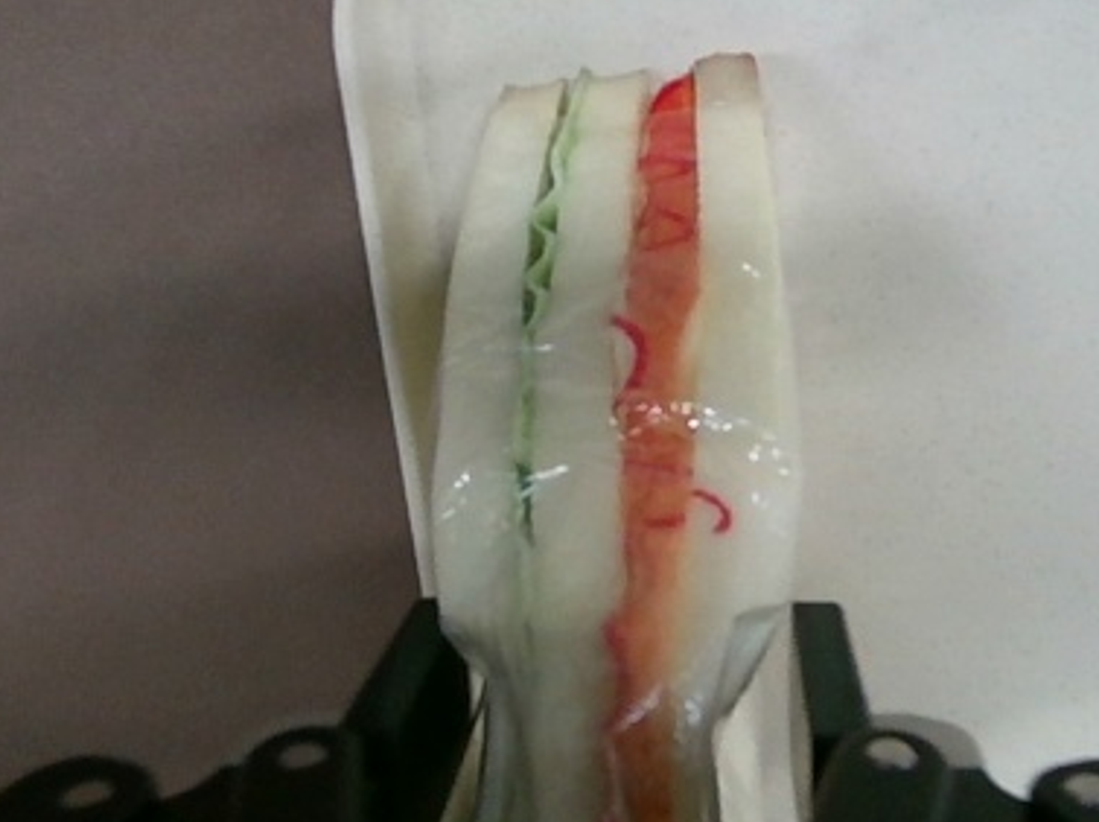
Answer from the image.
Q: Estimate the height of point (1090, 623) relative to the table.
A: 0 millimetres
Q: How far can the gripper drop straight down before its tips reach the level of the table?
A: 55 millimetres
